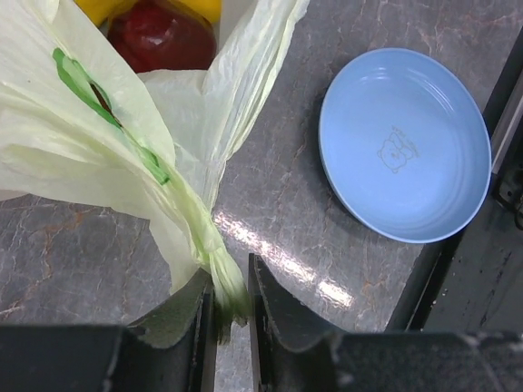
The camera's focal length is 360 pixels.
Tell me whether the plastic bag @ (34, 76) is left or right of the end effector.
left
What's the distance to the plastic bag from the camera position in centimetres? Number only.
12.9
